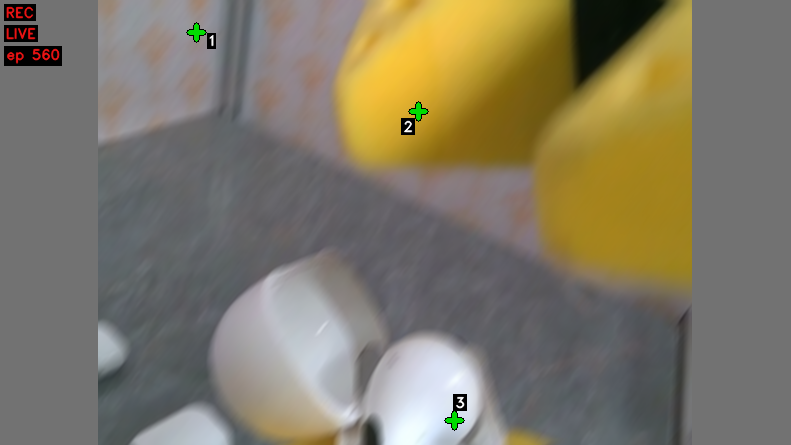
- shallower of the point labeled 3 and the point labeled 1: point labeled 3
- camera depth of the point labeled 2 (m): 0.101
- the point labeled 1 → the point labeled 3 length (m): 0.845
